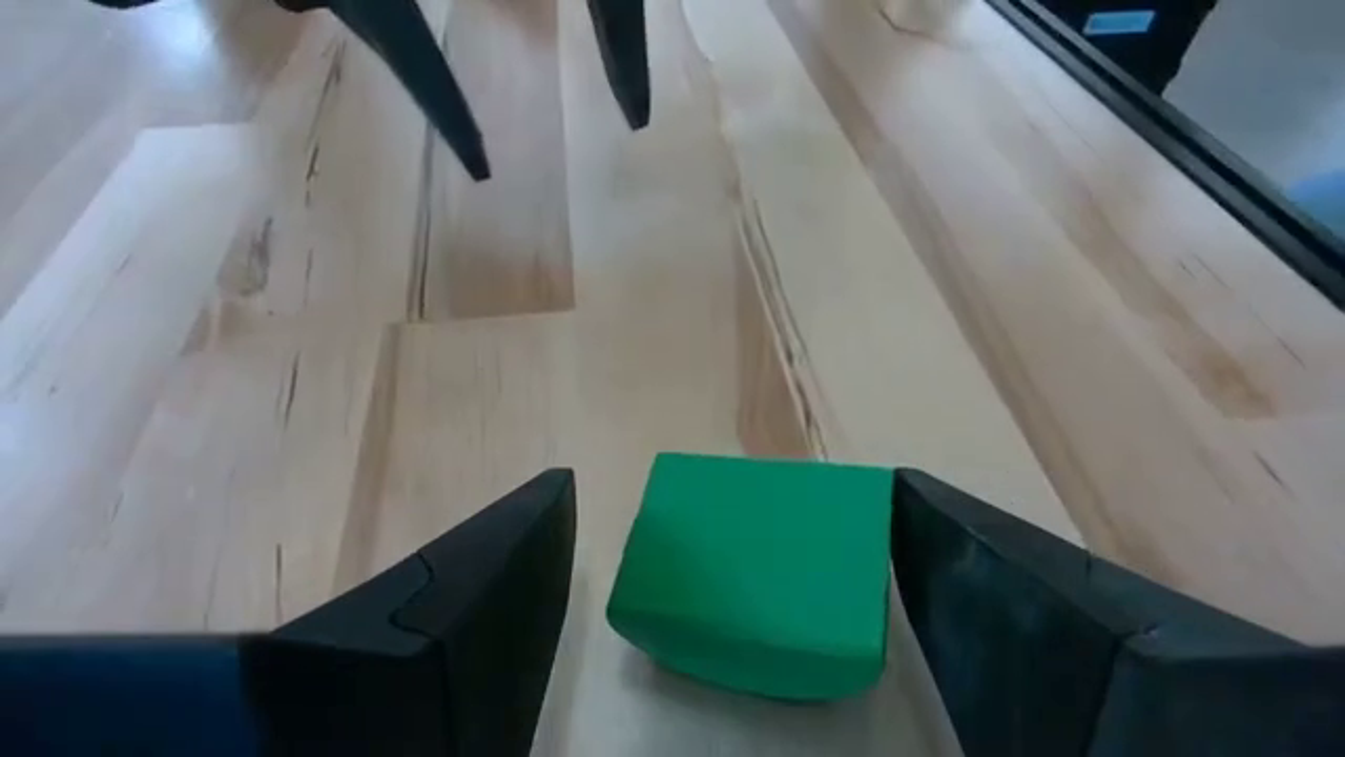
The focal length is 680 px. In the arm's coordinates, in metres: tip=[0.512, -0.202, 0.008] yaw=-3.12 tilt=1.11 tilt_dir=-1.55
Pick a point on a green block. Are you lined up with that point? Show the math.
Green block: pixel (759, 573)
Spot straight below the gripper: (740, 503)
Gap right in the picture ≈ 0.001 m
Gap up in the picture ≈ -0.015 m
Picture right, in the arm's axes = (cos(yaw), sin(yaw)) = (cos(-3.12), sin(-3.12)) = (-1.000, -0.022)
Picture up, in the arm's axes = (-sin(yaw), cos(yaw)) = (0.022, -1.000)
Move = gap right * picture right + gap up * picture up = 0.001 * (-1.000, -0.022) + (-0.015) * (0.022, -1.000) = (-0.001, 0.015) m
Target = tip + move = (0.512, -0.202) + (-0.001, 0.015) = (0.511, -0.187) m
Length of the move = sqrt((-0.001)^2 + 0.015^2) = 0.015 m
Lined up (within 0.02 m)? 0.015 < 0.02, so yes
